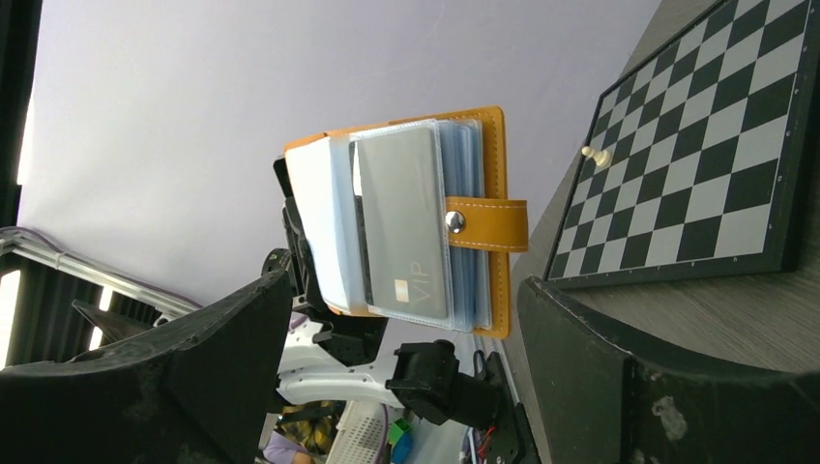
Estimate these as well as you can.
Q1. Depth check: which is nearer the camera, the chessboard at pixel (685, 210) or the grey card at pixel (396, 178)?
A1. grey card

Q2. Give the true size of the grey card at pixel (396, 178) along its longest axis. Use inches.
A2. 3.2

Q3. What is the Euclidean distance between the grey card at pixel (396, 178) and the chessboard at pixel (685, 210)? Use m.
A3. 0.291

